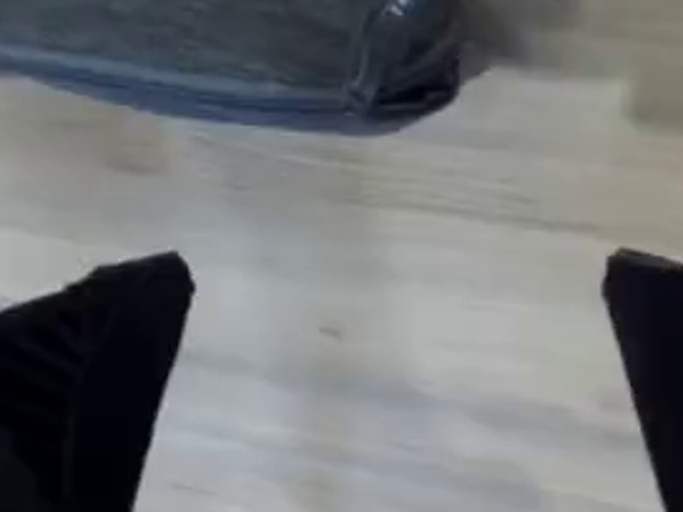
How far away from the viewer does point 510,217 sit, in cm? About 41 centimetres.
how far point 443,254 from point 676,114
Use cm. About 12 centimetres.
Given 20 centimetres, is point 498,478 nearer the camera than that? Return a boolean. False
